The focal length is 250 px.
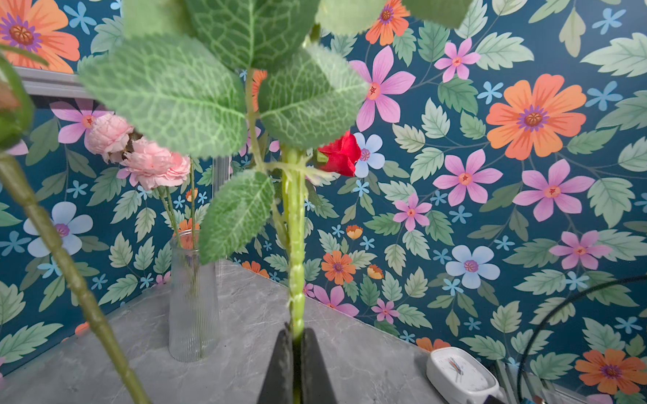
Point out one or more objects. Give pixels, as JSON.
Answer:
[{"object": "clear vase", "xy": [191, 296]}]

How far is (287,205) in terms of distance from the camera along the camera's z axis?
3.41 inches

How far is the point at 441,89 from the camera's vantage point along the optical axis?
1.516 ft

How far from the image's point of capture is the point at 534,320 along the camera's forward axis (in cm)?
50.7

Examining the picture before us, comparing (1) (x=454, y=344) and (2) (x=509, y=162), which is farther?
(1) (x=454, y=344)

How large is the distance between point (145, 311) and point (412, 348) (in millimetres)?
554

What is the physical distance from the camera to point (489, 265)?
511mm

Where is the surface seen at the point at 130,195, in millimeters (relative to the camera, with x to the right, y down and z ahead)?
(-390, -12, 455)

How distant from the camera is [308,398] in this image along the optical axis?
0.211 feet

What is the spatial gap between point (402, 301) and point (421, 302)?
0.129ft

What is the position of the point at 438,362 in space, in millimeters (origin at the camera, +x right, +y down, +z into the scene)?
(203, 270, 458)

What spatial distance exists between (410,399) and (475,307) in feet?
0.743

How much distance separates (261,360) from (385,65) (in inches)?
22.04

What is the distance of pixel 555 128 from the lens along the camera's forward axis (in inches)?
16.78

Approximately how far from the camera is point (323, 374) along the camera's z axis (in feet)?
0.236

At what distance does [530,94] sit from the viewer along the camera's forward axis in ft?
1.393

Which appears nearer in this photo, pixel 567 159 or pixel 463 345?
pixel 567 159
